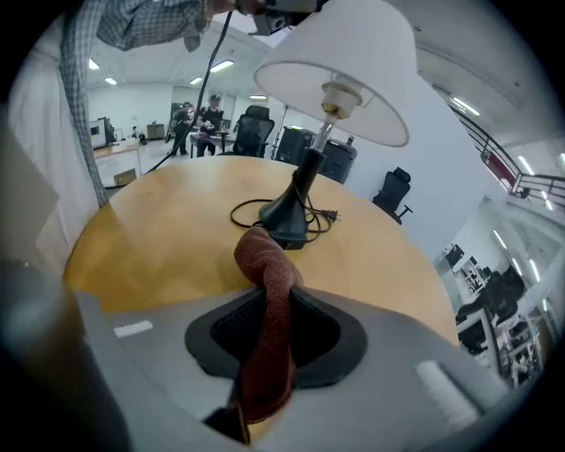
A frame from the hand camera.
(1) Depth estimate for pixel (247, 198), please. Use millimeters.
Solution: Maybe 291mm.
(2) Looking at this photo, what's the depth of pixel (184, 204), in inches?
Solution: That's 8.4in.
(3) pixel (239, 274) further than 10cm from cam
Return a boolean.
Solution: True
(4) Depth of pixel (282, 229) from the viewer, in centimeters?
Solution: That's 21.4cm.
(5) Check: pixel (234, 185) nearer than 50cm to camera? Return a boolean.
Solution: True
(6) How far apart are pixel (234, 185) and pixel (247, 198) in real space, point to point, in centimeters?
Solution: About 6.2cm apart.
